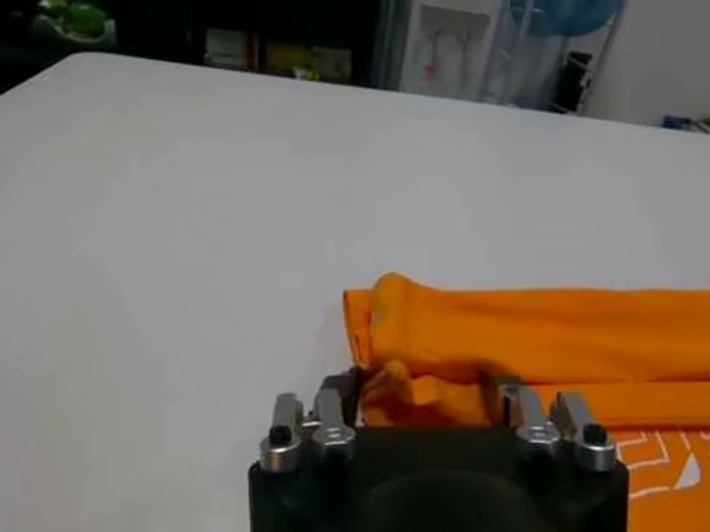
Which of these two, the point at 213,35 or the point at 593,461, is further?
the point at 213,35

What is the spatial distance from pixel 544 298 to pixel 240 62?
5.779ft

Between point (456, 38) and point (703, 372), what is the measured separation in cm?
154.8

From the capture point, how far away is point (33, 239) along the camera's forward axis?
0.298 meters

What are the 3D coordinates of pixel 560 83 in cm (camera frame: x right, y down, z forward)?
(87.3, -77.6, 194.2)

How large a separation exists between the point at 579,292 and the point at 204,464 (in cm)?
23.0

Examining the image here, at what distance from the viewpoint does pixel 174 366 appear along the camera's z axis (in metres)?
0.232

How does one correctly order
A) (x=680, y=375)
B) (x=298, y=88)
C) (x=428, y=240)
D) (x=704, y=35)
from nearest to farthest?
(x=680, y=375)
(x=428, y=240)
(x=298, y=88)
(x=704, y=35)

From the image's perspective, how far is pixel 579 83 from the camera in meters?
1.814

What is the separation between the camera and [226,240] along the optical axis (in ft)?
1.041

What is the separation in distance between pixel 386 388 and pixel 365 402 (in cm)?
1.3

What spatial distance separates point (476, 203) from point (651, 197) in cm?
20.6

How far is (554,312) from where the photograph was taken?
0.896 feet

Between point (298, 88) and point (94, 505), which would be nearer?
point (94, 505)

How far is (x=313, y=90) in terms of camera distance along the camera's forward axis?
589 millimetres

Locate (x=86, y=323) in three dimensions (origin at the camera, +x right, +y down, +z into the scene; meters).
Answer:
(-0.133, 0.029, 0.248)

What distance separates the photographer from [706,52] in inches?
78.15

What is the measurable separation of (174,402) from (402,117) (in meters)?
0.429

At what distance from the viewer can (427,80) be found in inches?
64.30

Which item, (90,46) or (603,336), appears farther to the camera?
(90,46)

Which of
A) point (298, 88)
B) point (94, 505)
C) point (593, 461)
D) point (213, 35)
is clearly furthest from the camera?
point (213, 35)

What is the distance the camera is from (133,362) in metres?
0.232

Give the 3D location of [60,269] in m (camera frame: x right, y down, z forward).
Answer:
(-0.163, 0.002, 0.279)
